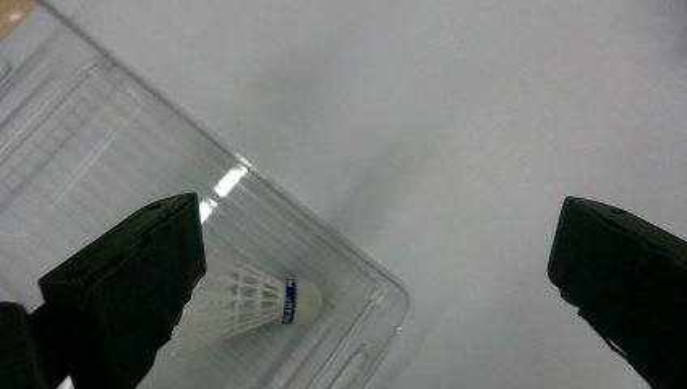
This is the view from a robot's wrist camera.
pixel [530, 15] z-depth (cm) = 25.3
pixel [10, 229]-pixel [271, 308] closer to camera = pixel [271, 308]
lens-to-pixel [433, 260] distance (cm) = 22.4
depth at pixel [336, 279] (cm) = 22.0
3D distance between pixel [530, 15] and pixel [336, 279] (cm) = 23.3
pixel [17, 81] observed depth (cm) = 23.6
